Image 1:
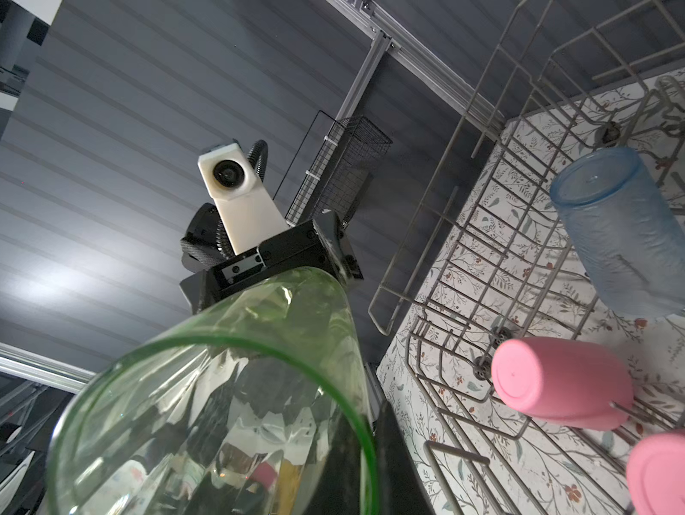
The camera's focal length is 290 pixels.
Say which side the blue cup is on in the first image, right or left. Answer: right
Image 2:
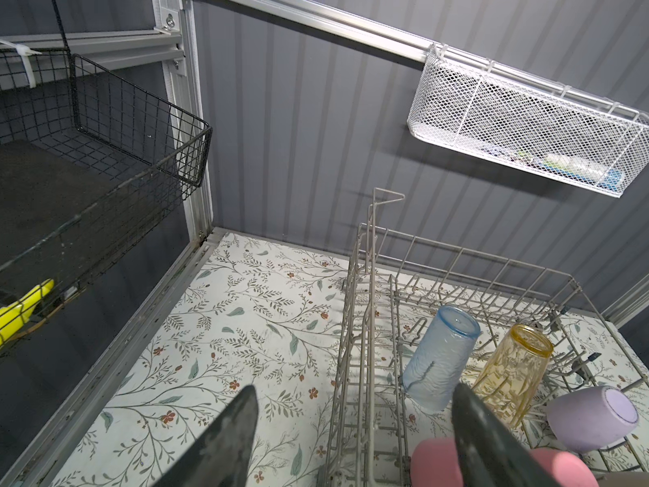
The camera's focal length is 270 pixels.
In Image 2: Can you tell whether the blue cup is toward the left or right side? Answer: right
